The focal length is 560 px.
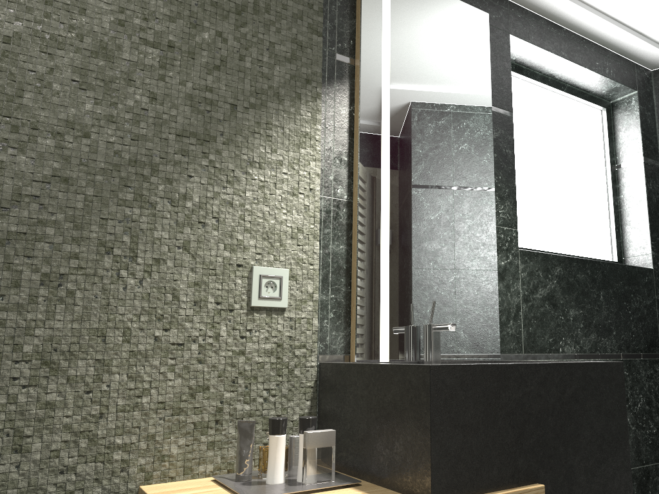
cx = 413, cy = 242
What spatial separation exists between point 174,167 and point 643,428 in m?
2.50

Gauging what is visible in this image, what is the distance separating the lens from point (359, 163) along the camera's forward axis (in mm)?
2058

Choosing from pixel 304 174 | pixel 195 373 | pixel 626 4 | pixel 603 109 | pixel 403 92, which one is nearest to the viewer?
pixel 195 373

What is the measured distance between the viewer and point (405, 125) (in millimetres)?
2212

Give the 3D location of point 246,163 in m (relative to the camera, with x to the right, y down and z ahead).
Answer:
(-0.55, -0.26, 1.85)

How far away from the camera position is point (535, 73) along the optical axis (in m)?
3.11

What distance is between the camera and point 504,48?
2.70 m

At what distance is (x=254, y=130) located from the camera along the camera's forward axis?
1.88 metres

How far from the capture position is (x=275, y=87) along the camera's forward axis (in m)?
1.95

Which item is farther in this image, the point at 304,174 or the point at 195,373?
the point at 304,174

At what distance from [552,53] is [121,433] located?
256 centimetres

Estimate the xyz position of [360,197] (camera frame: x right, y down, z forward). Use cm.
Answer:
(-19, -16, 204)

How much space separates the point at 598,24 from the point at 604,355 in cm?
174

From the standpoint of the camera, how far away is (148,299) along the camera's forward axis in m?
1.61

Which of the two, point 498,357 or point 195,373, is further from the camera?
point 498,357

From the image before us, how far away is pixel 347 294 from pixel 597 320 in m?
1.41

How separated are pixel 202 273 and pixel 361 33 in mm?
1097

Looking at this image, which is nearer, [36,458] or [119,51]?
[36,458]

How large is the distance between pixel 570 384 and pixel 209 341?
3.58ft

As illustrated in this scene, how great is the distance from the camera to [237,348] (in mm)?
1736

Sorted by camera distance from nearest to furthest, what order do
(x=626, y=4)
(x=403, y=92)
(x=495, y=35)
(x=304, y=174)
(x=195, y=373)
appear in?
(x=195, y=373), (x=304, y=174), (x=403, y=92), (x=495, y=35), (x=626, y=4)

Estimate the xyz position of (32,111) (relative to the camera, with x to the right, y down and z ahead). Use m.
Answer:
(-1.03, -0.36, 1.52)

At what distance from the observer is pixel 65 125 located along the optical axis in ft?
5.13
